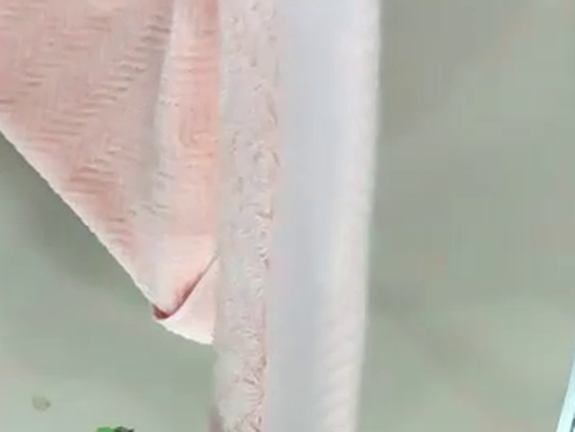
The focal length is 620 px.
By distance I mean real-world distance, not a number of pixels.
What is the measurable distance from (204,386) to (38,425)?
18.4cm

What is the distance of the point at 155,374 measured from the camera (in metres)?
0.537

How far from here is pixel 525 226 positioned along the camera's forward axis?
0.483 m

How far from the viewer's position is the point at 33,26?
47.0 cm

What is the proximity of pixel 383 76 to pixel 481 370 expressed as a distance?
0.261 meters

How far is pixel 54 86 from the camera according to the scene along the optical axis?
483mm

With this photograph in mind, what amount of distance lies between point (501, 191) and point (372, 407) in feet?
0.710

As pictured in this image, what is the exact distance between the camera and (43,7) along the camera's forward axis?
1.528ft

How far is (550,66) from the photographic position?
451 millimetres

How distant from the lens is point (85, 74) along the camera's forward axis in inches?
18.80

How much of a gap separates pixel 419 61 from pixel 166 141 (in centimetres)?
20.2

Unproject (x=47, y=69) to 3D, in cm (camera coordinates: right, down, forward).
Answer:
(-19.4, -12.4, 47.9)

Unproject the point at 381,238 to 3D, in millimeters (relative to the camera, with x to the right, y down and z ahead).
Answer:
(75, 17, 495)

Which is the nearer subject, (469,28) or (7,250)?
(469,28)

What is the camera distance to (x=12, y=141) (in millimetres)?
495

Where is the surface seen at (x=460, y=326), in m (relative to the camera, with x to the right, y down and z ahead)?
(0.146, 0.089, 0.507)

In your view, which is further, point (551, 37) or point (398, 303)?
point (398, 303)

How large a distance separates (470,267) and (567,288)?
8.9cm

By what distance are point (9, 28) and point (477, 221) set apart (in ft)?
1.355

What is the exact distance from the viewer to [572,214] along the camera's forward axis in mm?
477
